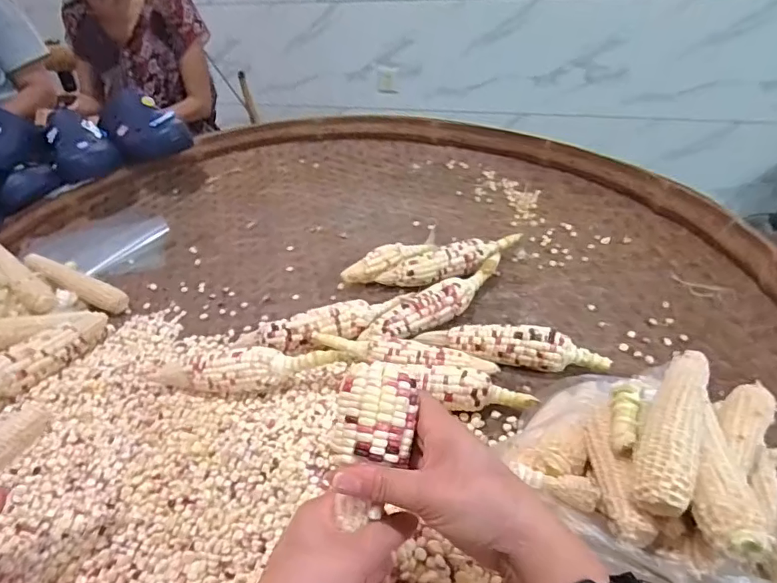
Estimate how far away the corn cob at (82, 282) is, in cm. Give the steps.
Endpoints: (22, 258), (127, 308)
Real span: about 18.0 cm
Span in pixels = sqrt((127 - 22)^2 + (308 - 258)^2) = 116 px
Focal length: about 510 px
Distance = focal length * real span / span in pixels = 510 * 18.0 / 116 = 79.1 cm
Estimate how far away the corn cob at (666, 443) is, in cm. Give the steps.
Endpoints: (685, 351), (660, 516)
Real span: about 12.3 cm
Span in pixels = sqrt((685 - 660)^2 + (516 - 351)^2) = 167 px
Distance = focal length * real span / span in pixels = 510 * 12.3 / 167 = 37.6 cm
